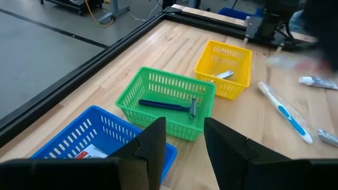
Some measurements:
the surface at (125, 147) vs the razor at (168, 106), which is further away the razor at (168, 106)
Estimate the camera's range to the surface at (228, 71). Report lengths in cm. about 43.3 centimeters
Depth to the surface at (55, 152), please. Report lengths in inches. about 9.0 inches
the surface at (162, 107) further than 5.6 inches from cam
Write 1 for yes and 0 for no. 1
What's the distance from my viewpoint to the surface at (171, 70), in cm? about 43.9 centimeters
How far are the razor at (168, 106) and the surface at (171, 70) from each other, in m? about 0.132 meters
